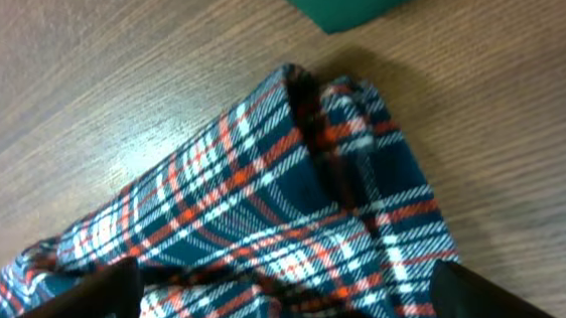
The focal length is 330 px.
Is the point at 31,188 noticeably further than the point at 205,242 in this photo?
Yes

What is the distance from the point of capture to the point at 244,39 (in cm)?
15.8

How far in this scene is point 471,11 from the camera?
119 mm

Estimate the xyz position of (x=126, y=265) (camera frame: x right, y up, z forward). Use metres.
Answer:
(-0.040, -0.027, 0.085)

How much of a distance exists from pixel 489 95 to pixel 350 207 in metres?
0.07

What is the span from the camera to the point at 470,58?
0.399 ft

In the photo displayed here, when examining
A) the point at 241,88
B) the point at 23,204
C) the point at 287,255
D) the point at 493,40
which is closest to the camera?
the point at 493,40

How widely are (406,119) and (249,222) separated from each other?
78 millimetres

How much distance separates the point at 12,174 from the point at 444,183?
0.30 meters

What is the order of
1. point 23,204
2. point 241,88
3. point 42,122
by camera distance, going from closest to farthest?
point 241,88 < point 42,122 < point 23,204

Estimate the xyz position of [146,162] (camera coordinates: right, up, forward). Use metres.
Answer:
(-0.082, -0.002, 0.199)

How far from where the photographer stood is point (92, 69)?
0.20 m

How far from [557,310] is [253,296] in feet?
0.41

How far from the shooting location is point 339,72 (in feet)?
0.47

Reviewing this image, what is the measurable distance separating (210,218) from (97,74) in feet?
0.42

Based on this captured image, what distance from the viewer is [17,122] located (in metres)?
0.24

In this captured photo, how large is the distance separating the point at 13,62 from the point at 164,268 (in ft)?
0.62

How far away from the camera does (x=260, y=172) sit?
117 mm

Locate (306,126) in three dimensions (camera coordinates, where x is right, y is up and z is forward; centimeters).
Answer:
(0.9, 1.2, 11.6)

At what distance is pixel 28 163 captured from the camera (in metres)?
0.25

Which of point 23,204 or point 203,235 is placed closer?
point 203,235

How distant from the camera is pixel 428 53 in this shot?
0.417ft
